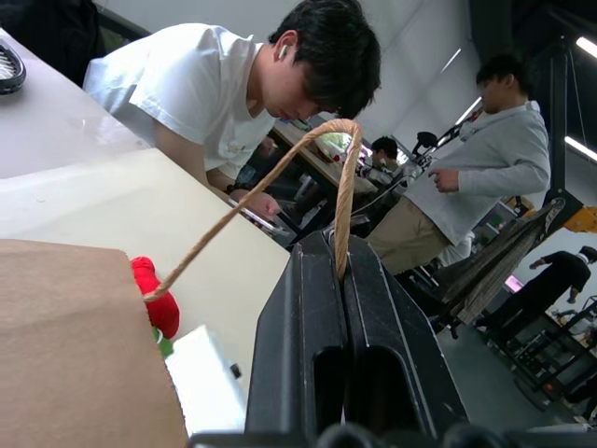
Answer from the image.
Operator: How far away from the viewer does pixel (87, 311) sit, in millimetres? Tell me briefly.
Robot: 129 mm or so.
Operator: Judging from the image, how far is pixel (87, 311) from pixel (367, 101), in millimetres? Tell me briefly.
Robot: They're about 706 mm apart.
Operator: how much further back is pixel (253, 124) compared to pixel (367, 101)
Give it in millimetres. Tell me briefly.
Robot: Looks like 177 mm.
Operator: Is pixel (28, 179) further back in the scene than pixel (110, 338)?
Robot: Yep
Operator: Not the pixel distance, the real one: how far is pixel (110, 338) from pixel (186, 82), in millimetres? Tell me briefly.
Robot: approx 646 mm
Operator: Report the depth value at pixel (186, 82). Give it in millimetres. Tell me briefly.
Robot: 678 mm or so.
Operator: Pixel (195, 96): less than 320 mm from camera?
Robot: Nope
